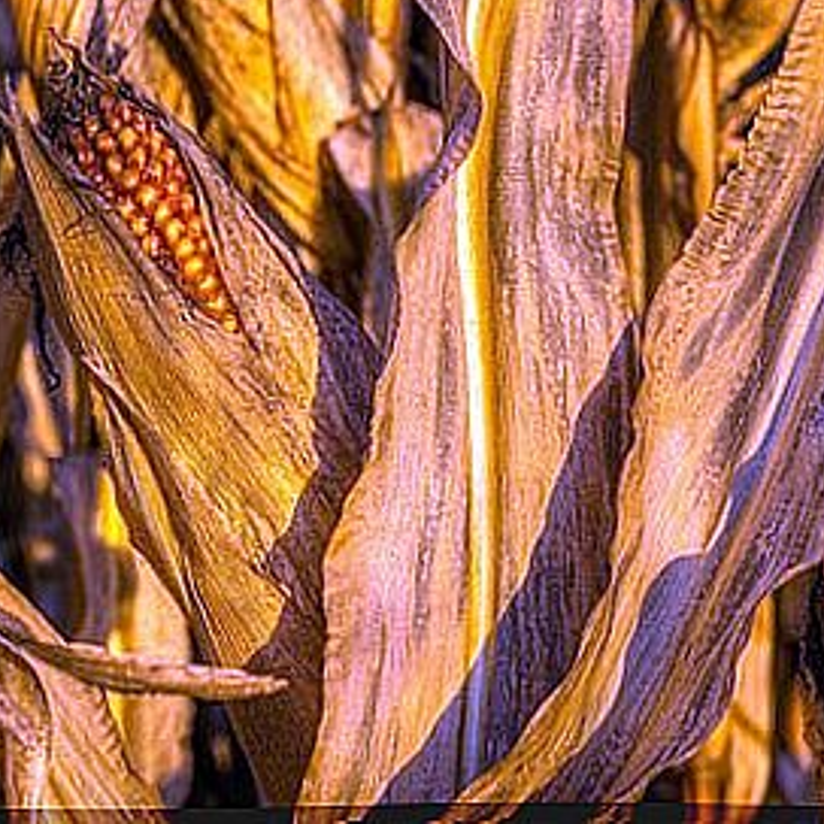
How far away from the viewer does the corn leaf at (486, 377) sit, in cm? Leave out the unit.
100.8

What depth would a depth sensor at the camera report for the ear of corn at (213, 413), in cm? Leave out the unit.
100.8

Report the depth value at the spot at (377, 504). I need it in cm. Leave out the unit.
98.6

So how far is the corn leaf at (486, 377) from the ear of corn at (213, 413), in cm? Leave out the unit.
8.2

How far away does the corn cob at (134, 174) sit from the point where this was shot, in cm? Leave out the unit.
100.1

